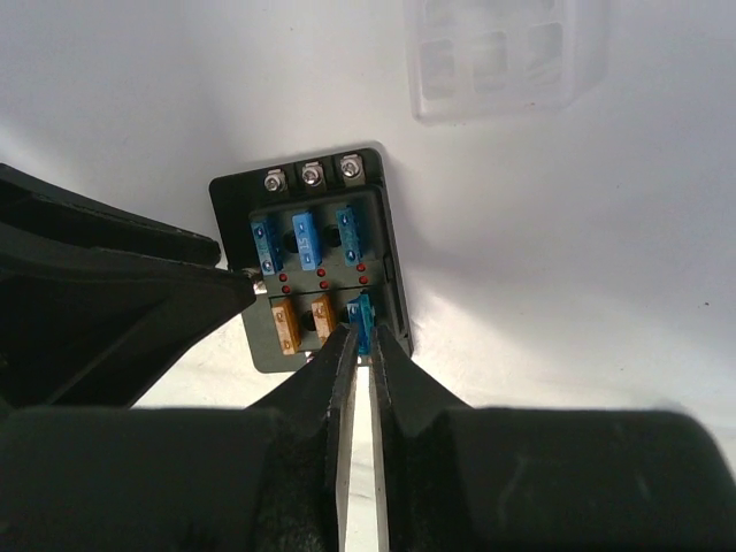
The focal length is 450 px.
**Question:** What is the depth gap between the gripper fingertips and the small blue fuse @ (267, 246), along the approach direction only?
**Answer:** 3.0 cm.

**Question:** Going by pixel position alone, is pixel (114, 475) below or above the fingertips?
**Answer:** In the camera image, pixel (114, 475) is below the fingertips.

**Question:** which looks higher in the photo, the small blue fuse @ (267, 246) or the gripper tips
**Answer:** The small blue fuse @ (267, 246) is higher in the photo.

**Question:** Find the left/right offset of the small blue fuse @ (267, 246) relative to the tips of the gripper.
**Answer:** It's 3.1 cm left.

